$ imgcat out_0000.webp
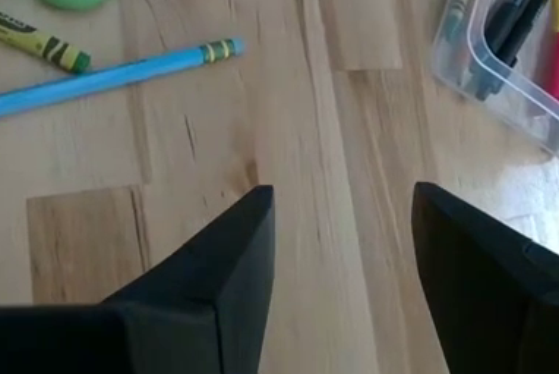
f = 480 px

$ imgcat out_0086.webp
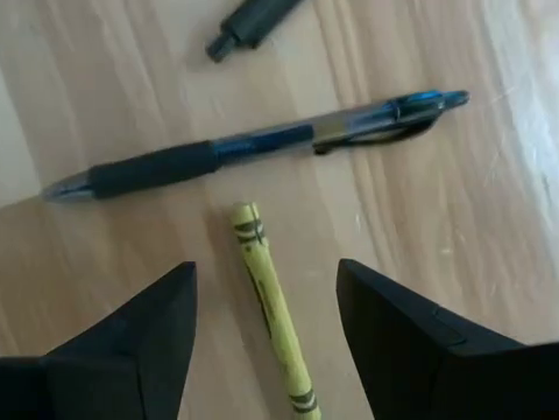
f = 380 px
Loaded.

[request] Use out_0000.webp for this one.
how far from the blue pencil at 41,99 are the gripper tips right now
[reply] roughly 12 centimeters
